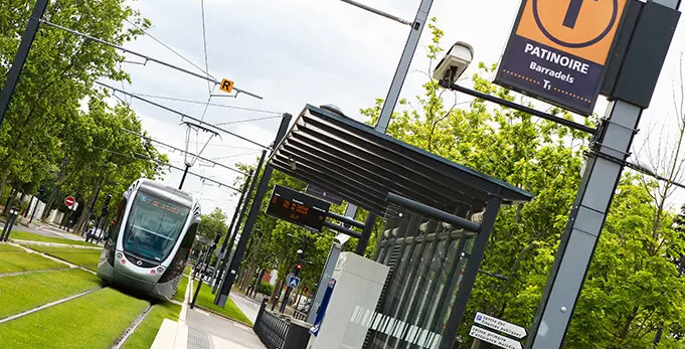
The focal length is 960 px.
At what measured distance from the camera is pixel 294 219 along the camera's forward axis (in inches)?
851

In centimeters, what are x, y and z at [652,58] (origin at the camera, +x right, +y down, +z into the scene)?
(352, -131, 1092)

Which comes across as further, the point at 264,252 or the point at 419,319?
the point at 264,252

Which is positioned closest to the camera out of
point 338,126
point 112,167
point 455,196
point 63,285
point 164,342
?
point 338,126

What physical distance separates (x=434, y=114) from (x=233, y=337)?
1122 centimetres

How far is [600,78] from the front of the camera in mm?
10725

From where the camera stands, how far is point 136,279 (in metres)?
27.5

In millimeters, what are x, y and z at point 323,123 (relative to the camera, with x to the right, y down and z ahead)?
(-195, -524, 9863)

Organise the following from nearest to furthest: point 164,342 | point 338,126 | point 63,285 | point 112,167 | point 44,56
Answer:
point 338,126 → point 164,342 → point 63,285 → point 44,56 → point 112,167

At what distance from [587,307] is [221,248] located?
26.7 metres

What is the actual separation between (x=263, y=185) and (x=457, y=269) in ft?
66.3

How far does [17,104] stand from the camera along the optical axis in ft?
130

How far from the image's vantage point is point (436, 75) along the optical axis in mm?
11422

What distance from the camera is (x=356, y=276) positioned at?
39.2ft

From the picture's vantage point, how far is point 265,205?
62.2m

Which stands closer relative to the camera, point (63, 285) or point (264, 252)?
point (63, 285)

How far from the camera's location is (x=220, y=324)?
29.8 meters

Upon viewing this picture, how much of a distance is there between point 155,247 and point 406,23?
11949mm

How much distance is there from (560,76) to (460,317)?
3040 millimetres

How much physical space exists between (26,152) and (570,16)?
3718 cm

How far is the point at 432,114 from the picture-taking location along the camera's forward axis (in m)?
32.0

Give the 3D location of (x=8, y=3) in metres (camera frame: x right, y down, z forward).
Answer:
(-13.55, -6.94, 39.28)
